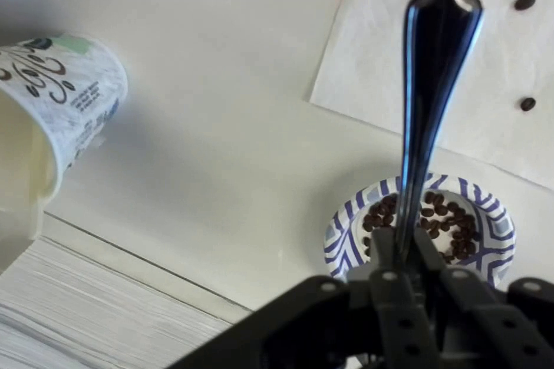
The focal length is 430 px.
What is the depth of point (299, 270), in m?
0.415
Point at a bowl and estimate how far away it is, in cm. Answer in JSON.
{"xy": [346, 251], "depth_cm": 36.5}
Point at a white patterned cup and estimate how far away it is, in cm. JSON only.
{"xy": [31, 93], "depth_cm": 22.1}
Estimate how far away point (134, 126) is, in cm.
33.9
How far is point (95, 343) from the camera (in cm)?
37.2
